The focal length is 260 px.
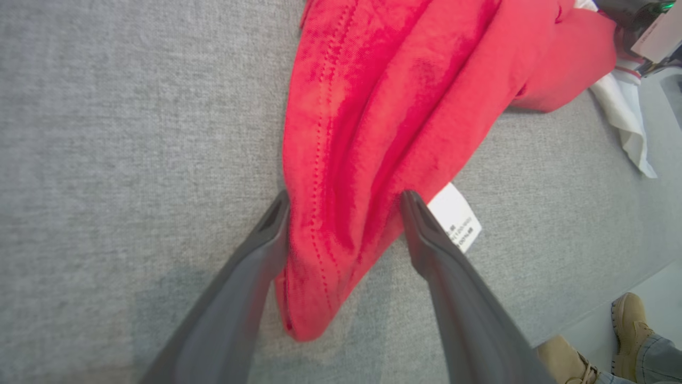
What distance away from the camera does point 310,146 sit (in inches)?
3.83

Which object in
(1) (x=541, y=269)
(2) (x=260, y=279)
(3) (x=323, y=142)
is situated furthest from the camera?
(1) (x=541, y=269)

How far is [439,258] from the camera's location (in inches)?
2.92

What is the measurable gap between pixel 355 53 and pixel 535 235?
147 millimetres

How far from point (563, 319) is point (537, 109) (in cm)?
14.2

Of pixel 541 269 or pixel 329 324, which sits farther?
pixel 541 269

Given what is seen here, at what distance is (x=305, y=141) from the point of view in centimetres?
9.8

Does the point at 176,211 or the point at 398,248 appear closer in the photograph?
the point at 176,211

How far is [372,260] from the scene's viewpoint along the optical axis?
0.107 m

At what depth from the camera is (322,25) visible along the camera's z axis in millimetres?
103

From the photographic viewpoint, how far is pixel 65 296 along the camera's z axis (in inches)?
2.83

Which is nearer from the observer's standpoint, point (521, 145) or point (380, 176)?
point (380, 176)

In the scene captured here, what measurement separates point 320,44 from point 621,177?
0.902 ft

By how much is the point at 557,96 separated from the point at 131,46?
217 mm

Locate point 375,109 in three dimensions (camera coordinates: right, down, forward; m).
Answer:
(0.014, -0.029, 0.102)

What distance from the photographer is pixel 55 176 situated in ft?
0.243

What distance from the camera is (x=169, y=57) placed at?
0.091 m

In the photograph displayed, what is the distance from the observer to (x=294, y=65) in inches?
4.10

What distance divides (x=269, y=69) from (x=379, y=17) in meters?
0.050

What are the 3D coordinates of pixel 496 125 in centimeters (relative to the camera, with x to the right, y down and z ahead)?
(9.1, -3.4, 15.0)

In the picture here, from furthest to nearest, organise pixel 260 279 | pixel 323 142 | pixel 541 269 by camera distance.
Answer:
pixel 541 269
pixel 323 142
pixel 260 279

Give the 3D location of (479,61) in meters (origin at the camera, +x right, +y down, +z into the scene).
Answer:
(0.059, -0.053, 0.109)

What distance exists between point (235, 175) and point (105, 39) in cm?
6.4
